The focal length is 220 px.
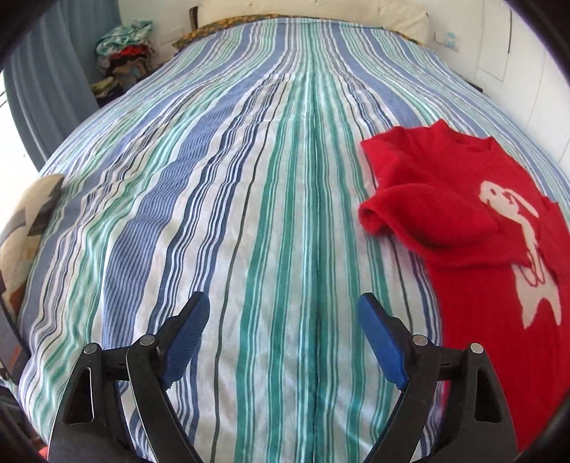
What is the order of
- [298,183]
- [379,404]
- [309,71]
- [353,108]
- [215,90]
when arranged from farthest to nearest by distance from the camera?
[309,71] > [215,90] > [353,108] > [298,183] > [379,404]

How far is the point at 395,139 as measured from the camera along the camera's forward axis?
0.778 feet

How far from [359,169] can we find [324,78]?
0.37 meters

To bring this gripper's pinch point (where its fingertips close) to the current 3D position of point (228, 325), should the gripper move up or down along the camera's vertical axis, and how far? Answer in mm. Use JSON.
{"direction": "down", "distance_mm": 23}

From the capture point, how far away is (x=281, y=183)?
20.5 centimetres

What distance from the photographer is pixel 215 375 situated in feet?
0.37

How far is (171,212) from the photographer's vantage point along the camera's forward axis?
0.636 ft

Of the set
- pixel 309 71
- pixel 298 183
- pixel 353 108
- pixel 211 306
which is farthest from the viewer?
pixel 309 71

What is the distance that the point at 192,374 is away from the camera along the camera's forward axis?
0.11 m

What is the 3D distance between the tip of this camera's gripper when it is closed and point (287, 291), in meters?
0.01

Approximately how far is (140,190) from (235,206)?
0.14 metres

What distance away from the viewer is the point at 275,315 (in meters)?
0.14

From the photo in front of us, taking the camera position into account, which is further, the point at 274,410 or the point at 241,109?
the point at 241,109

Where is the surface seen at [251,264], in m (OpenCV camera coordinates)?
(-0.023, 0.020, 0.158)

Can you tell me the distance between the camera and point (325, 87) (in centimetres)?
37.4

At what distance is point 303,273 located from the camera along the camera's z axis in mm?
151

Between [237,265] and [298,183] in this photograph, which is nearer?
[237,265]

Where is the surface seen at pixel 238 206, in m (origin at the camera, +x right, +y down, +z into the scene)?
(-0.039, -0.027, 0.191)

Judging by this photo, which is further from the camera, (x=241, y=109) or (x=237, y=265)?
(x=241, y=109)

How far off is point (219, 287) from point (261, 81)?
1.588 feet

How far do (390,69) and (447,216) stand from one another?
852mm

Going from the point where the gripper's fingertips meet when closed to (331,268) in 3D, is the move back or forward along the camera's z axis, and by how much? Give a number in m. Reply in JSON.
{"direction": "forward", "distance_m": 0.022}

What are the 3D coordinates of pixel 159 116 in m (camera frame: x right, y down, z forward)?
(-0.264, -0.258, 0.363)

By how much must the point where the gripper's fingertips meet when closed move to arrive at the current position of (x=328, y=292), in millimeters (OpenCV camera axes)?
(31, 3, 12)

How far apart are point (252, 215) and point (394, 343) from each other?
146 mm

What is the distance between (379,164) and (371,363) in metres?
0.19

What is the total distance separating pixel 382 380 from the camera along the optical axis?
105 millimetres
